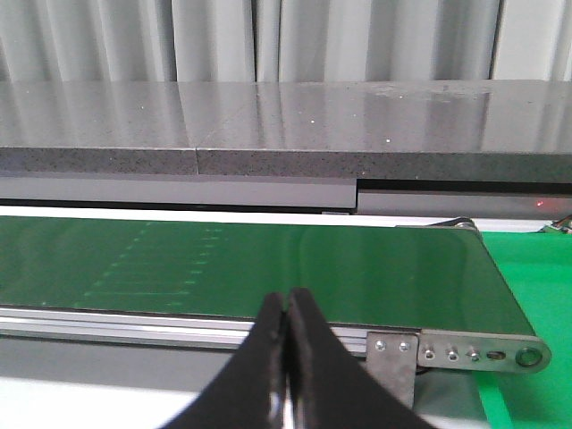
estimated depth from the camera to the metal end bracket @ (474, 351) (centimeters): 29
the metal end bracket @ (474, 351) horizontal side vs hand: right
